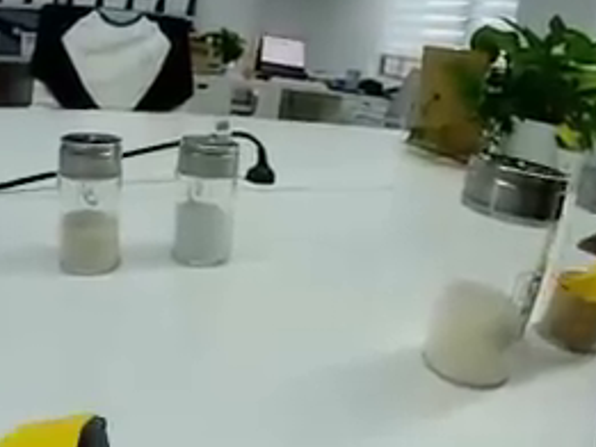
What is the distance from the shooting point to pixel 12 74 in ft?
12.80

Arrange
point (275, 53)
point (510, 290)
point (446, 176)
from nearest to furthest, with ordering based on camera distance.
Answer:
point (510, 290), point (446, 176), point (275, 53)

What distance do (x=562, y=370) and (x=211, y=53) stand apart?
9.847ft

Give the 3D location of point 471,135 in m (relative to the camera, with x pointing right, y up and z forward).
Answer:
(0.368, 0.188, 0.969)

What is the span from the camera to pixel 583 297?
0.867 feet

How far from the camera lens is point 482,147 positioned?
0.97m

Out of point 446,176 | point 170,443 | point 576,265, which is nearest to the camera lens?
point 170,443

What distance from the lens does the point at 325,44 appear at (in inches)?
191.55

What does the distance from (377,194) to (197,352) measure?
417 millimetres

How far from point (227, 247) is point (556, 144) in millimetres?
790

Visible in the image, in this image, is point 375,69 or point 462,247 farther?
point 375,69

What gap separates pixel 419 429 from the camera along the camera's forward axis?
0.677ft

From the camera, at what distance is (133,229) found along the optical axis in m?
0.40

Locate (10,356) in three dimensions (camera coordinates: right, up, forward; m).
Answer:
(-0.149, -0.068, 0.208)

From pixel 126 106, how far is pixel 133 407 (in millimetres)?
1120

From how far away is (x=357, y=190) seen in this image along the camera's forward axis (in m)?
0.63

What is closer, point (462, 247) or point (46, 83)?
point (462, 247)

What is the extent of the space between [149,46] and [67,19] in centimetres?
25.1

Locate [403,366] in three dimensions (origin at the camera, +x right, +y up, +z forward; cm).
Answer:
(5.8, -8.1, 25.8)

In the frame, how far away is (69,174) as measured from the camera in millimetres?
281

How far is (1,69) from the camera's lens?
3.84 metres

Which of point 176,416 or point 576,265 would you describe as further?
point 576,265

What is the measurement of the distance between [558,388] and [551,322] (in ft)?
0.20
